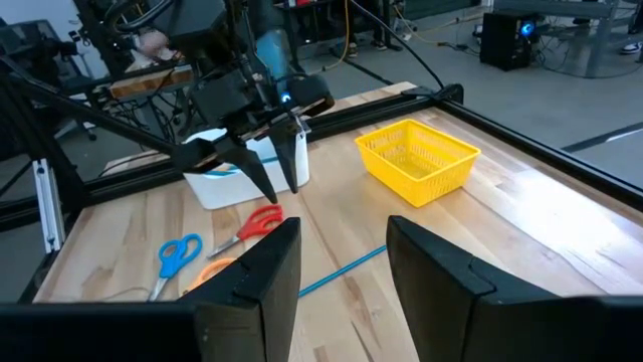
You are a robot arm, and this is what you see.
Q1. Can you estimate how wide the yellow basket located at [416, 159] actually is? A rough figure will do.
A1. About 165 mm.

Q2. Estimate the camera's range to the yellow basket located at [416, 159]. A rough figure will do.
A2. About 541 mm.

